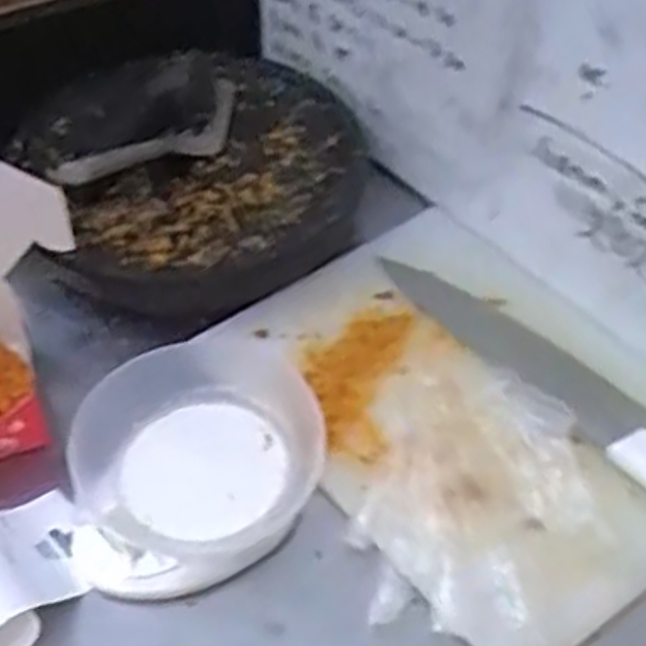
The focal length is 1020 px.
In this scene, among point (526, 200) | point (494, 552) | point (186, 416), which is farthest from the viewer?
point (526, 200)

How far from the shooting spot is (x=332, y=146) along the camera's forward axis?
85.5 centimetres

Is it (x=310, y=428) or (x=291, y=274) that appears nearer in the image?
(x=310, y=428)

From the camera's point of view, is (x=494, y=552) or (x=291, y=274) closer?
(x=494, y=552)

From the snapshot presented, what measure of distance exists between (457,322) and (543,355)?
6.9 cm

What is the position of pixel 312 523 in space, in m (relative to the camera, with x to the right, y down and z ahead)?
(-0.007, 0.128, 0.647)

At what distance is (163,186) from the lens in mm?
831

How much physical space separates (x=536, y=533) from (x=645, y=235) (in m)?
0.220

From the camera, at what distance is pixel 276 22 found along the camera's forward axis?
929 mm

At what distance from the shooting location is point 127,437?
0.669 meters

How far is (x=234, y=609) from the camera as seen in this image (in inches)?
24.51

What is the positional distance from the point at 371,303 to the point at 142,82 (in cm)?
26.1

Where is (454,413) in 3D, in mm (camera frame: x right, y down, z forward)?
(85, 59, 664)

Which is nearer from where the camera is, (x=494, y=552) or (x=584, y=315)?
(x=494, y=552)

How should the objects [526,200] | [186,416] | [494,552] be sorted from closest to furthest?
[494,552] < [186,416] < [526,200]

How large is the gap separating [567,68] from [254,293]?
27.2 cm

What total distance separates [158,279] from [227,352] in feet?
0.308

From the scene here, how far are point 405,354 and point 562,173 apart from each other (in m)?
0.168

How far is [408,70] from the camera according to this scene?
0.825 m

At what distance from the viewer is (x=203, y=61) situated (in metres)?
0.860

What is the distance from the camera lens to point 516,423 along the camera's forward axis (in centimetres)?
65.6

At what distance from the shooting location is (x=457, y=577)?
1.973ft

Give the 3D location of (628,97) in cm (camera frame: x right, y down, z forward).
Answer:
(19.3, -14.3, 67.1)
